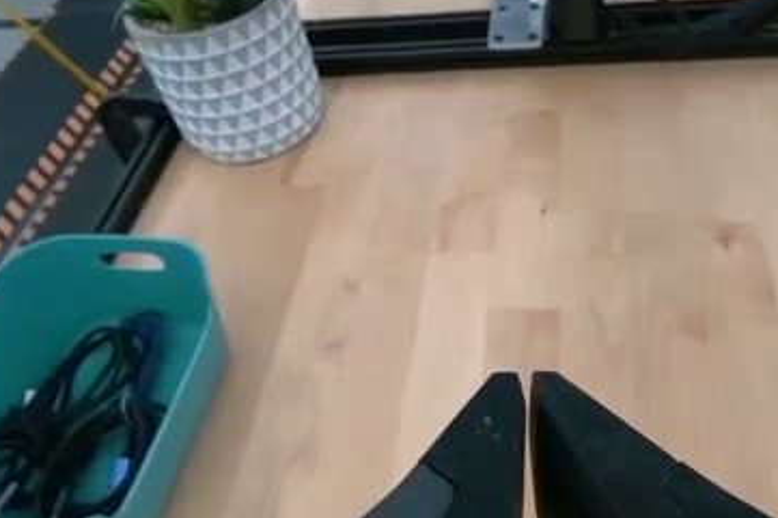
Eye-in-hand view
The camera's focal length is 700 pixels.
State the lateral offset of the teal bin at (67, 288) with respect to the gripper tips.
left 0.270 metres
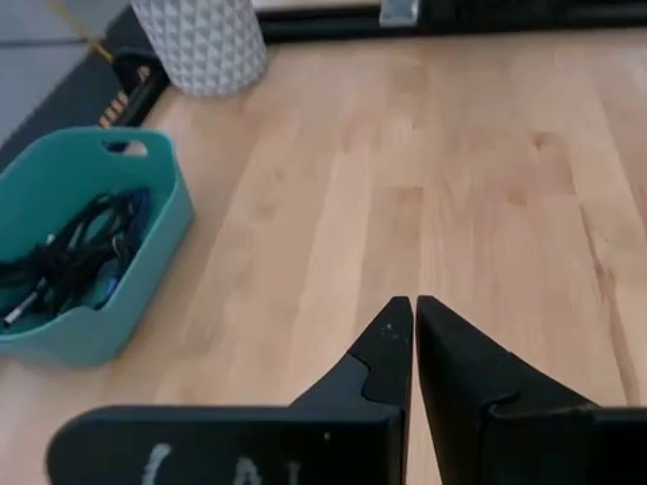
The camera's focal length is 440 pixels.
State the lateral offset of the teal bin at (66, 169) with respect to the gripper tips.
left 0.297 metres
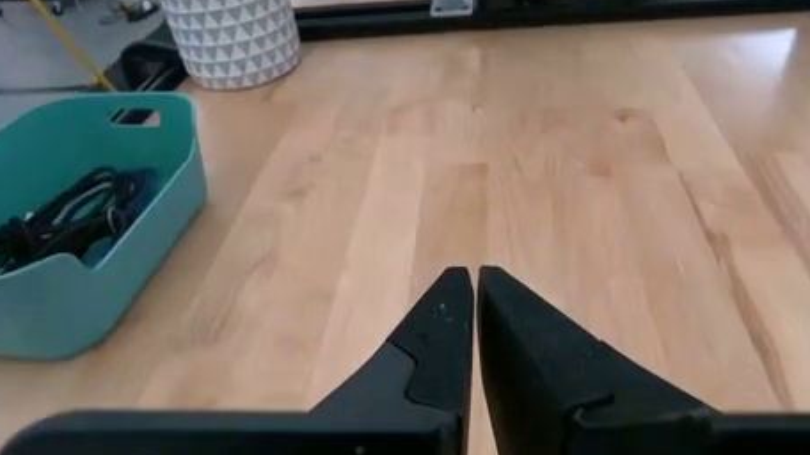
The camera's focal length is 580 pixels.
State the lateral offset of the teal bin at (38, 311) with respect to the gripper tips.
left 0.214 metres
